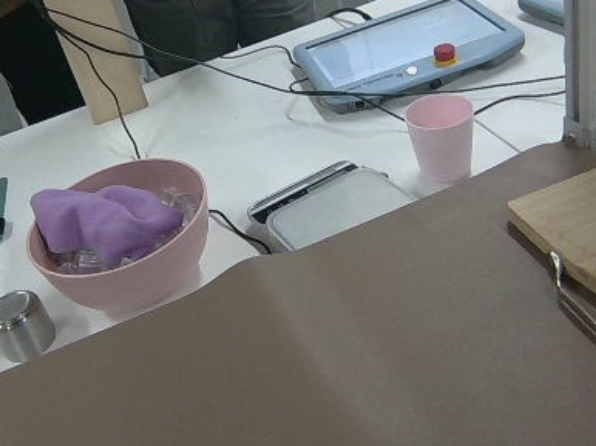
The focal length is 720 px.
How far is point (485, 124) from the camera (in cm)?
89.5
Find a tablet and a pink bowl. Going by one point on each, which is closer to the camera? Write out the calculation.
Tablet: pixel (386, 57), depth ≈ 104.9 cm
Pink bowl: pixel (135, 286), depth ≈ 68.3 cm
Depths: 68.3 < 104.9
Closer to the camera: pink bowl
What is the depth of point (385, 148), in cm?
90.4
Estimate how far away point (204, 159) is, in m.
0.989
